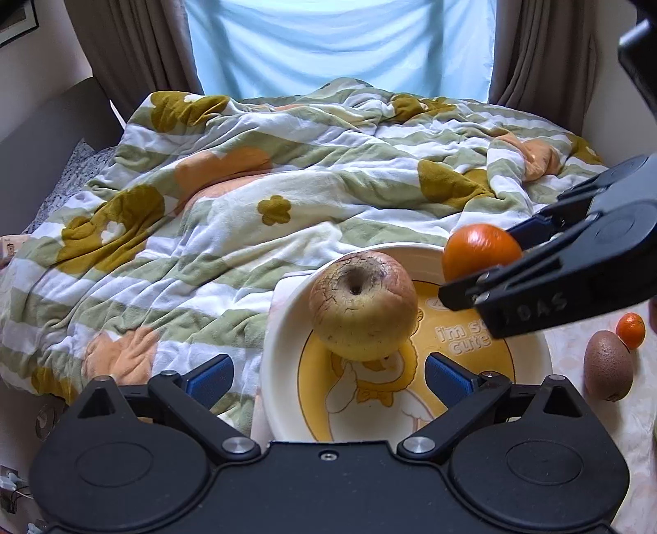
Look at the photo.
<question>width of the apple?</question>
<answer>About 6.6 centimetres.</answer>
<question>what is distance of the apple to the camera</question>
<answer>About 17.1 centimetres.</answer>
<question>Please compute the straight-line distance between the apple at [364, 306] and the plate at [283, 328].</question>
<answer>About 6.2 centimetres.</answer>
